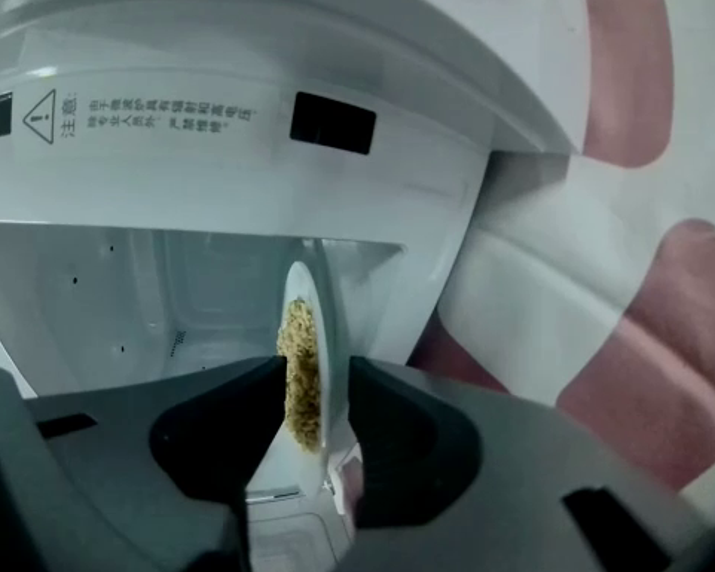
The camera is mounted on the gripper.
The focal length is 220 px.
In terms of distance to the camera, which is greater: the spot at x=494, y=251 or the spot at x=251, y=210? -> the spot at x=494, y=251
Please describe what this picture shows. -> The picture shows a view from between two dark gripper fingers, facing a light-coloured open microwave with a plate of yellowish, crumbly-looking food at its opening and a pink-and-white patterned surface to the right.
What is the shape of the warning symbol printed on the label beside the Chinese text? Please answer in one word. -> Triangle
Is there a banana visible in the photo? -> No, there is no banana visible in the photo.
